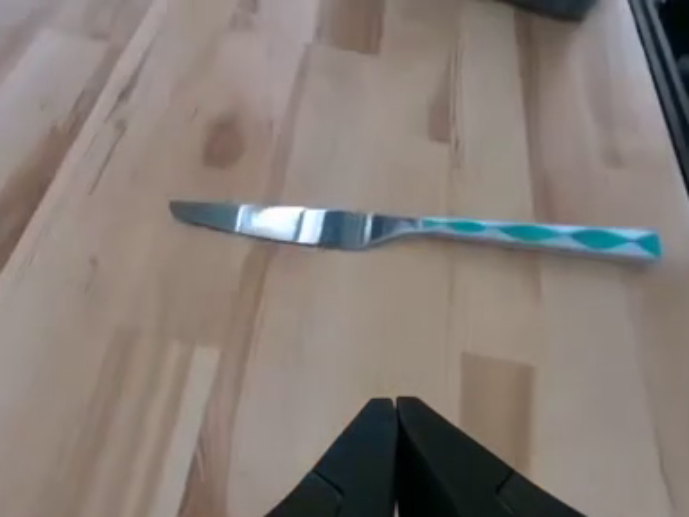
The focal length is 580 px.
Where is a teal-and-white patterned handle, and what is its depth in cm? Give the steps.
Location: (603, 241)
Endpoints: (422, 232), (660, 245)
Size in pixels = √((660 − 422)² + (245 − 232)²) = 238 px
Physical size ≈ 11.8 cm
Depth = focal length × physical size / size in pixels = 580 × 11.8 / 238 = 28.8 cm
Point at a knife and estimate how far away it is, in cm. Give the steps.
Location: (309, 227)
Endpoints: (177, 218), (660, 249)
Size in pixels = √((660 − 177)² + (249 − 218)²) = 484 px
Physical size ≈ 22.7 cm
Depth = focal length × physical size / size in pixels = 580 × 22.7 / 484 = 27.2 cm
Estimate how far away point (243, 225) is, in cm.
25.3
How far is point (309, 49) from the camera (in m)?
0.331
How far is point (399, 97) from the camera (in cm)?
32.2
